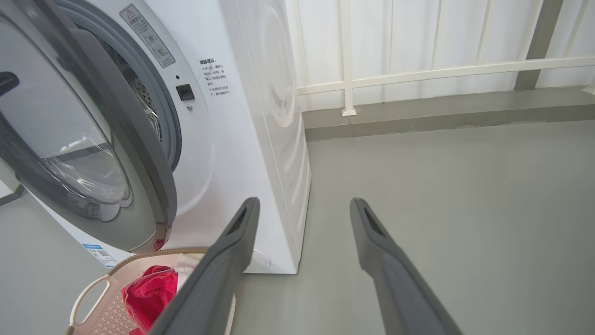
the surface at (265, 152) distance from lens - 391 mm
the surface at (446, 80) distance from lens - 1195 mm
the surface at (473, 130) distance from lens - 1071 mm
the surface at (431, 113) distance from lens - 1105 mm
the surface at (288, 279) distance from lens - 595 mm
